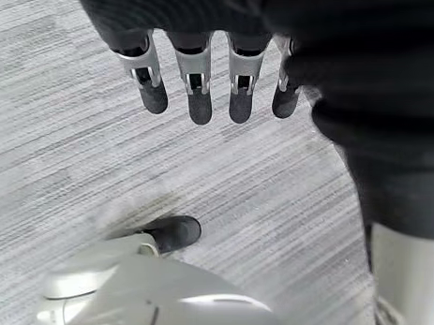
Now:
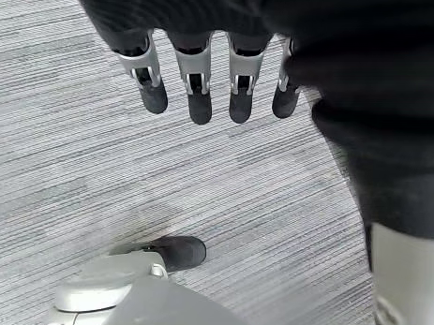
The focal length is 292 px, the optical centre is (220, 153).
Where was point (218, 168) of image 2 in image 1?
[204, 144]
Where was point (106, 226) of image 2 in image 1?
[96, 215]
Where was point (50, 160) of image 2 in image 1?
[28, 155]
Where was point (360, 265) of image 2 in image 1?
[353, 224]
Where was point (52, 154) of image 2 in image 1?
[29, 148]
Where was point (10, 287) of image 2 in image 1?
[8, 285]
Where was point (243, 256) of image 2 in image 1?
[238, 228]
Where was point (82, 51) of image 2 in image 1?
[44, 34]
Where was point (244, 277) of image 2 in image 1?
[241, 249]
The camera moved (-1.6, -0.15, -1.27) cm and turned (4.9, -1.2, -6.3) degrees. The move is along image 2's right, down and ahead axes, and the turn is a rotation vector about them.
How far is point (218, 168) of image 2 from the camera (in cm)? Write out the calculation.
Match in image 1: (204, 144)
Lens distortion: small
With the camera's turn undone = (204, 144) rotated by (-4.9, 1.2, 6.3) degrees = (210, 168)
Shift in x = 210 - 218 = -8 px, too small to triangulate
Estimated depth: about 56.4 cm
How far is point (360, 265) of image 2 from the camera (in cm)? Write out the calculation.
Match in image 1: (353, 224)
Lens distortion: small
With the camera's turn undone = (353, 224) rotated by (-4.9, 1.2, 6.3) degrees = (354, 267)
Shift in x = 354 - 360 = -6 px, too small to triangulate
Estimated depth: about 56.6 cm
